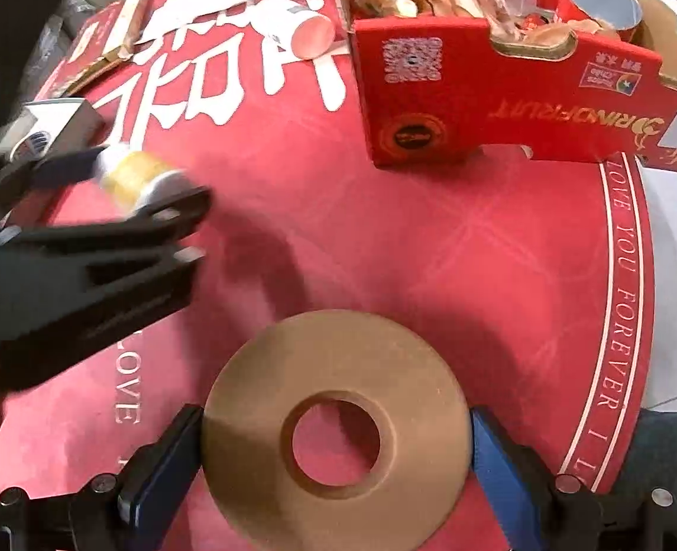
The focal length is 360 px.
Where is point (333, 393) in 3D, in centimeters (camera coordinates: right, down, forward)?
(-0.2, 3.4, 10.3)

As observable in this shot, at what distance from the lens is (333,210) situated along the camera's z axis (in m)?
0.191

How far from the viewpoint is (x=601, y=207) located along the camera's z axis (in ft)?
0.554

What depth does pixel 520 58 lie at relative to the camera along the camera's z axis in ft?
0.387

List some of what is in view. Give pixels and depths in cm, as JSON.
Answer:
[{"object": "red cardboard box", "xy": [511, 100], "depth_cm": 14.3}, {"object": "white bottle", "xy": [311, 31], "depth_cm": 22.1}, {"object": "brown tape roll", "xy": [333, 396], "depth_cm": 10.4}, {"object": "red tabletop", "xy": [392, 261], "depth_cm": 17.5}]

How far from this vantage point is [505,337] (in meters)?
0.154

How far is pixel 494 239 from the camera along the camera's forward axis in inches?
6.75

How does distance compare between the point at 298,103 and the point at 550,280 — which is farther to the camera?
the point at 298,103

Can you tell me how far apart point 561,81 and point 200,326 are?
0.700ft

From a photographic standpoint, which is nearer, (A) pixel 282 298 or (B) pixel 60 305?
(B) pixel 60 305

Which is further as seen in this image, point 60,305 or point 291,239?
point 291,239

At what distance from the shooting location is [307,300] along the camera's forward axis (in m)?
0.175

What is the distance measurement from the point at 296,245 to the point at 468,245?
8.7cm

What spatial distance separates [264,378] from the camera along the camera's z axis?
0.102 metres

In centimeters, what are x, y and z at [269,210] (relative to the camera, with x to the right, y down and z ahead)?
(-3.8, -3.6, 19.8)

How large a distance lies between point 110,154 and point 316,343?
0.482 ft

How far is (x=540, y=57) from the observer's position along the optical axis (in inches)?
4.56

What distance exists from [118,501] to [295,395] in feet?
0.190
